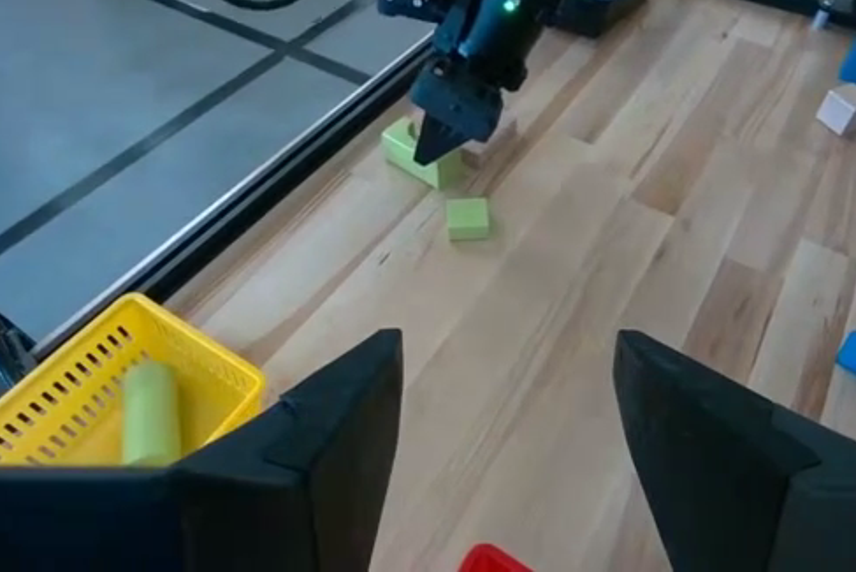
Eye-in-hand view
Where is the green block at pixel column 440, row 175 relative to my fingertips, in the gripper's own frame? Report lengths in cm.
left: 3.3; down: 3.7; forward: 36.1

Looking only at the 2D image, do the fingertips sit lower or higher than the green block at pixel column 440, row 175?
lower

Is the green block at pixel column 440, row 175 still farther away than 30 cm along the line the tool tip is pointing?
yes

